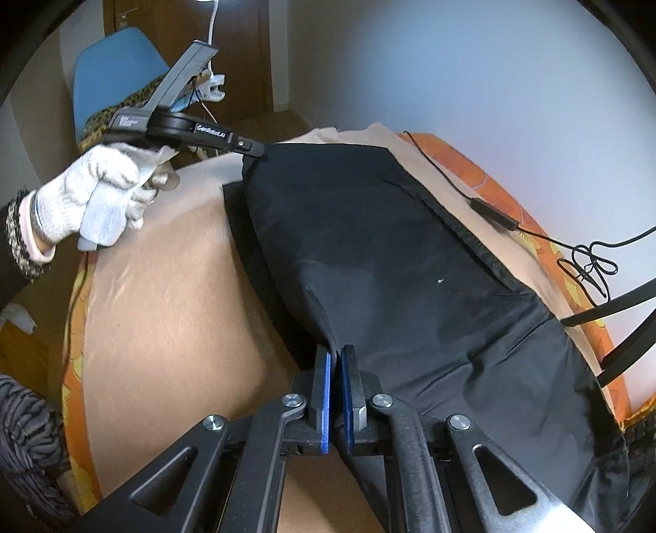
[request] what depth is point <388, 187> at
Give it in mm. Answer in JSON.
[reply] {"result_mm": 258}
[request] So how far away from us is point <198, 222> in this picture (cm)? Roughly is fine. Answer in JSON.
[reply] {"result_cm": 25}
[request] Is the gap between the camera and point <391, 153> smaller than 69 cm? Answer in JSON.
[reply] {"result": true}
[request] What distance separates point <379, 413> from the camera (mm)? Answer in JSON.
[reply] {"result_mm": 69}
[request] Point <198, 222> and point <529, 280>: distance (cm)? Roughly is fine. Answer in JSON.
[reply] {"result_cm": 36}
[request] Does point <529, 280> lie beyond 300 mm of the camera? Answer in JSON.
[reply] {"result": false}
